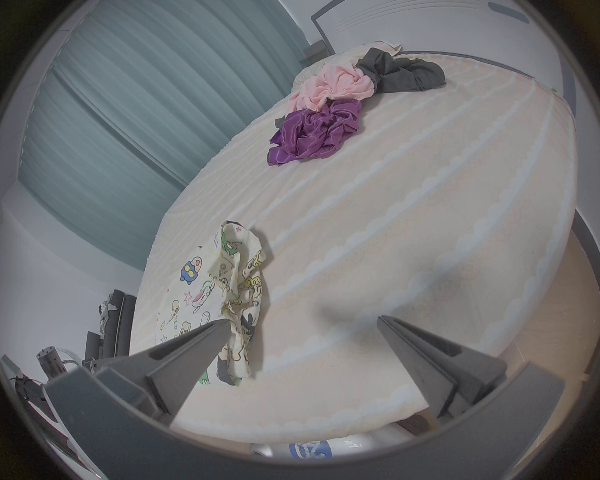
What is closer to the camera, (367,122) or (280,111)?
(367,122)

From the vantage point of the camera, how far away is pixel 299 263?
20.1 centimetres

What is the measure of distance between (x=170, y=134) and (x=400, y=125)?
1660 millimetres

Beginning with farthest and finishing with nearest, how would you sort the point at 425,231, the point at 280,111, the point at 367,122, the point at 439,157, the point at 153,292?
the point at 280,111 → the point at 153,292 → the point at 367,122 → the point at 439,157 → the point at 425,231

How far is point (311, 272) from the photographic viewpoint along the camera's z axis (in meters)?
0.19

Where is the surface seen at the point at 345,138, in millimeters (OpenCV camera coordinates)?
(89, -198, 277)

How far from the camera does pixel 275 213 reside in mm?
275

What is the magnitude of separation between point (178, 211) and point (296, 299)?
98.2 cm

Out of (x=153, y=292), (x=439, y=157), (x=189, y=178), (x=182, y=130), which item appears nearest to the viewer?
(x=439, y=157)

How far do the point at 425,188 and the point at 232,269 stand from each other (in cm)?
27.5

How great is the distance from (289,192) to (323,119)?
0.489 ft

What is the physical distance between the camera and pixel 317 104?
29.6 cm

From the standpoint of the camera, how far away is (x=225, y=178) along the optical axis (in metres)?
0.55

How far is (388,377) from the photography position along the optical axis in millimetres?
98

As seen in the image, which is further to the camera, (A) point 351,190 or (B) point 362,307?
(A) point 351,190

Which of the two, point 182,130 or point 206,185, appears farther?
point 182,130

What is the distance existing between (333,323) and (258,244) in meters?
0.15

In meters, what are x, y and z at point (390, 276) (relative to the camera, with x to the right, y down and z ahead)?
(0.085, 0.033, 0.138)

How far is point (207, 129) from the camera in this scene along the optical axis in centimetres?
110.9

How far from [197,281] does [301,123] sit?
1.180 ft

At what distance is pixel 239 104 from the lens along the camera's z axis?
1059 millimetres

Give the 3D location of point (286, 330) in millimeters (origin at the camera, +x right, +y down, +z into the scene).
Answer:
(-15, 99, 165)

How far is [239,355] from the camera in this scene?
14.7cm
